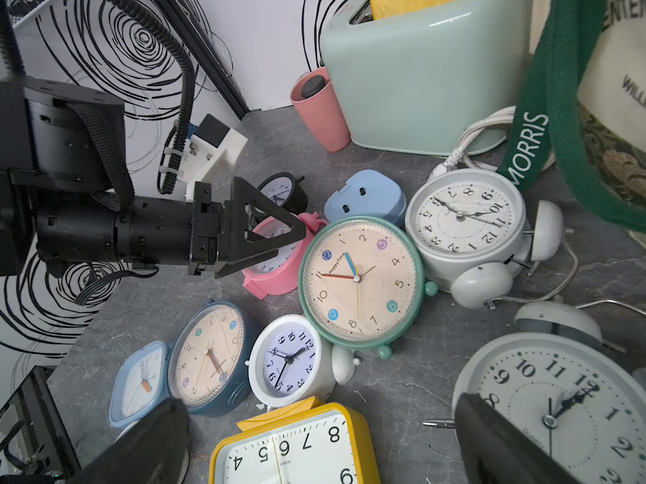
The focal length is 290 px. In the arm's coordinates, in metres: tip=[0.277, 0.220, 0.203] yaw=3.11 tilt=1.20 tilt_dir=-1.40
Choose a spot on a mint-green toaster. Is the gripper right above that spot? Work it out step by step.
Mint-green toaster: at (425, 70)
Spot straight below the gripper: (429, 463)
Error right in the image ≈ 0.086 m
Error up in the image ≈ 0.300 m
Image right, in the arm's axes = (cos(yaw), sin(yaw)) = (cos(3.11), sin(3.11)) = (-1.000, 0.032)
Image up, in the arm's axes = (-sin(yaw), cos(yaw)) = (-0.032, -1.000)
Move = error right × image right + error up × image up = 0.086 × (-1.000, 0.032) + 0.300 × (-0.032, -1.000) = (-0.096, -0.297) m
New position = tip + move = (0.277, 0.220) + (-0.096, -0.297) = (0.181, -0.077) m
Length of the move = √((-0.096)² + (-0.297)²) = 0.312 m
Lined up (within 0.02 m)? 0.312 ≥ 0.02, so no
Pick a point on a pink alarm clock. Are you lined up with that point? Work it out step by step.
Pink alarm clock: at (271, 276)
Spot straight below the gripper: (429, 463)
Error right in the image ≈ -0.154 m
Error up in the image ≈ 0.187 m
Image right, in the arm's axes = (cos(yaw), sin(yaw)) = (cos(3.11), sin(3.11)) = (-1.000, 0.032)
Image up, in the arm's axes = (-sin(yaw), cos(yaw)) = (-0.032, -1.000)
Move = error right × image right + error up × image up = -0.154 × (-1.000, 0.032) + 0.187 × (-0.032, -1.000) = (0.148, -0.192) m
New position = tip + move = (0.277, 0.220) + (0.148, -0.192) = (0.425, 0.028) m
Length of the move = √(0.148² + (-0.192)²) = 0.242 m
Lined up (within 0.02 m)? 0.242 ≥ 0.02, so no
